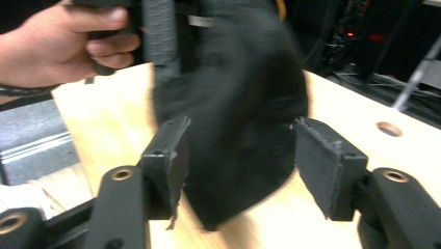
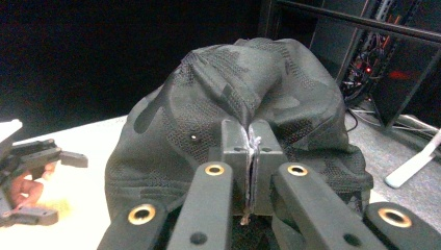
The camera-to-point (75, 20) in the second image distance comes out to 843mm.
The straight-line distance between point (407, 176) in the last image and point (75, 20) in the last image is 1819mm.
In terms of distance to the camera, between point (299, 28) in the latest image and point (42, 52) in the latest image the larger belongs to point (299, 28) in the latest image.
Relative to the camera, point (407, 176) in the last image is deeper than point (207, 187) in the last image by 1226mm.
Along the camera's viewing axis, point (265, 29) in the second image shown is 1323mm out.
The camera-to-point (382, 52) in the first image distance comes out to 1480mm.
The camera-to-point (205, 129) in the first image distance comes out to 153mm.
